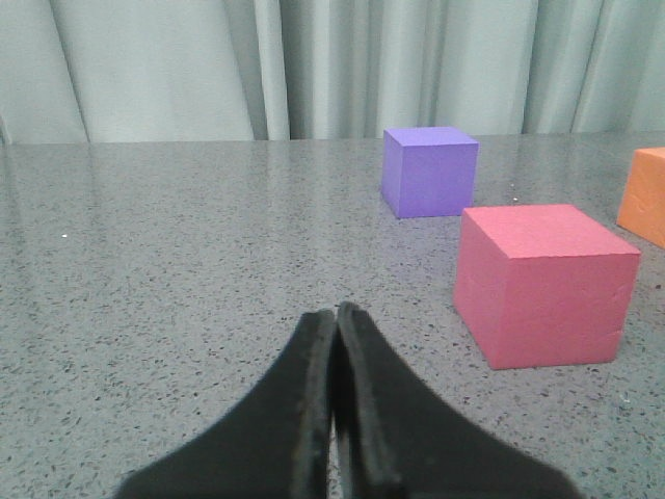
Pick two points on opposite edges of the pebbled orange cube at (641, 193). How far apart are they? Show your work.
True size ≈ 6.3 cm
Endpoints: (641, 149), (641, 236)
Apparent size = 236 − 149 = 87 px
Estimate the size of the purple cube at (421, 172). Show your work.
True size ≈ 7.8 cm
Endpoints: (382, 172), (474, 172)
Apparent size = 474 − 382 = 92 px
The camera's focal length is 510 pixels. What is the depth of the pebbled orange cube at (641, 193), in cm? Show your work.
Distance from the camera = focal length × true size ÷ apparent size = 510 × 6.3 ÷ 87 = 36.9 cm
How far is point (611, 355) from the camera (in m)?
0.242
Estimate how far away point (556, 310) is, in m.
0.229
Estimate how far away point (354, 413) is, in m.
0.082
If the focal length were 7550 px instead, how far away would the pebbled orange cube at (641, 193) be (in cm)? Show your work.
Distance from the camera = focal length × true size ÷ apparent size = 7550 × 6.3 ÷ 87 = 546.7 cm
